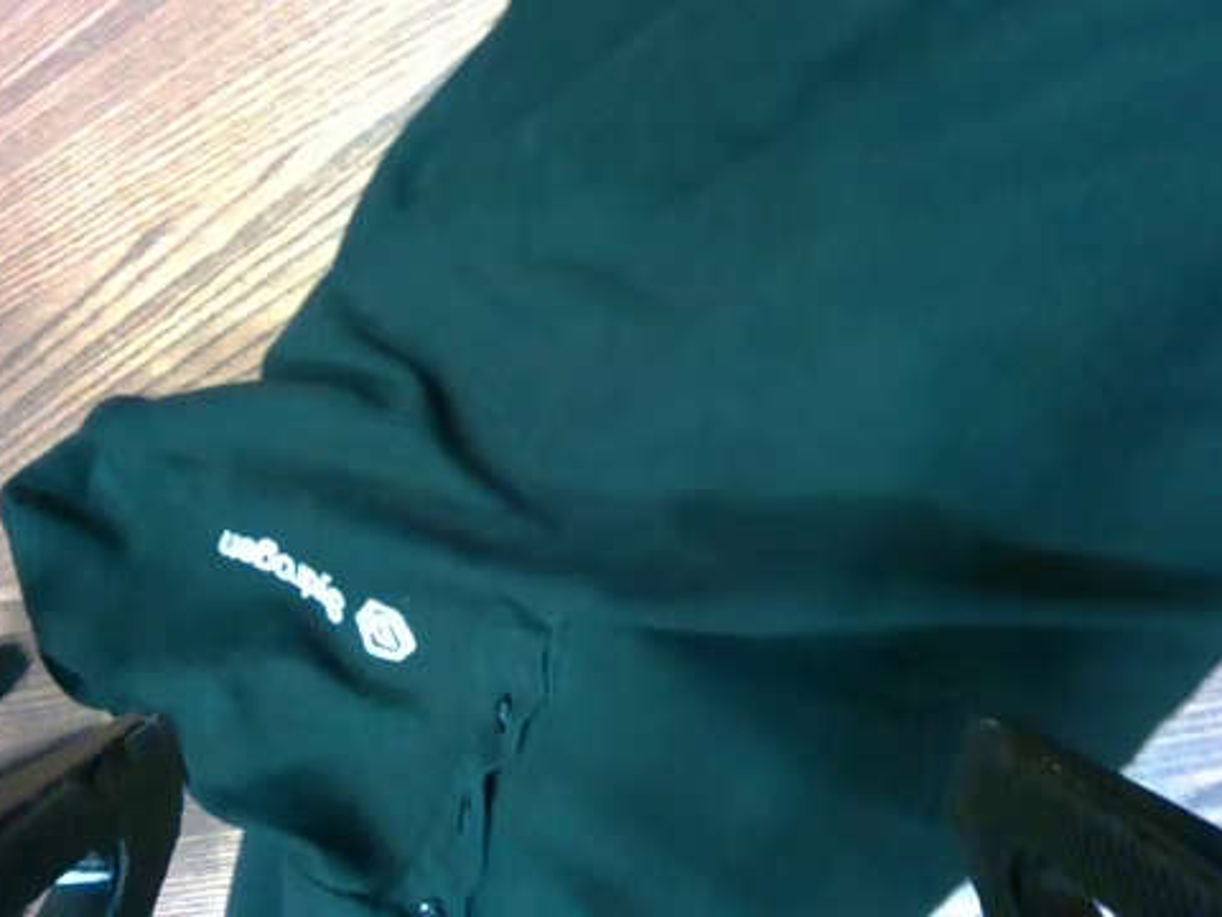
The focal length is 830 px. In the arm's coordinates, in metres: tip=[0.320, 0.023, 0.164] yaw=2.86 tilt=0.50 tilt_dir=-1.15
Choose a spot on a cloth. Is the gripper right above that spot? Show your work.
Cloth: at (803, 431)
Going straight down, the gripper lands at: (749, 544)
Gap right in the picture ≈ 0.014 m
Gap up in the picture ≈ 0.034 m
Picture right, in the arm's axes = (cos(yaw), sin(yaw)) = (cos(2.86), sin(2.86)) = (-0.961, 0.278)
Picture up, in the arm's axes = (-sin(yaw), cos(yaw)) = (-0.278, -0.961)
Move = gap right × picture right + gap up × picture up = 0.014 × (-0.961, 0.278) + 0.034 × (-0.278, -0.961) = (-0.023, -0.029) m
New position = tip + move = (0.320, 0.023) + (-0.023, -0.029) = (0.297, -0.006) m
Length of the move = √((-0.023)² + (-0.029)²) = 0.037 m
Lined up (within 0.02 m)? 0.037 ≥ 0.02, so no
